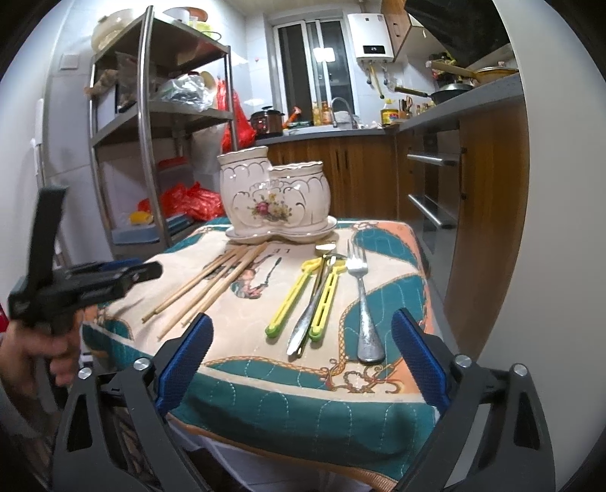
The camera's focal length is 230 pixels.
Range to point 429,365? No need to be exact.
Approximately 7 cm.
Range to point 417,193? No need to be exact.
Approximately 108 cm.
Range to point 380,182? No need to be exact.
Approximately 160 cm.
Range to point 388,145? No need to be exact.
Approximately 147 cm.
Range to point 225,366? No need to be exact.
Approximately 15 cm.
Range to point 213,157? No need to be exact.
Approximately 115 cm.
